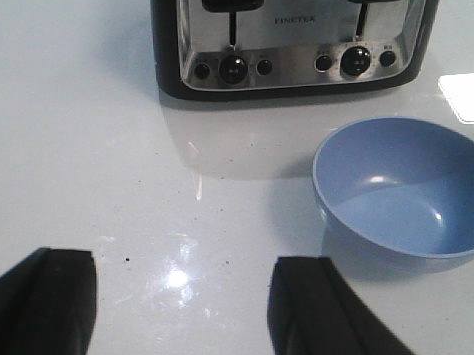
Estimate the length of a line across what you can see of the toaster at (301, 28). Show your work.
True size ~ 25.0 cm
Edges: (153, 28), (430, 28)
Size in pixels = 430 - 153 = 277 px
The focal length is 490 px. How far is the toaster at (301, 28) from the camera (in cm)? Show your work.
Distance = focal length * true size / size in pixels = 490 * 25.0 / 277 = 44.2 cm
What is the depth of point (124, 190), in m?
0.438
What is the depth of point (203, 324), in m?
0.344
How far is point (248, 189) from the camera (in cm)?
42.8
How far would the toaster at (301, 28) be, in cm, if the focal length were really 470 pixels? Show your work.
Distance = focal length * true size / size in pixels = 470 * 25.0 / 277 = 42.4 cm
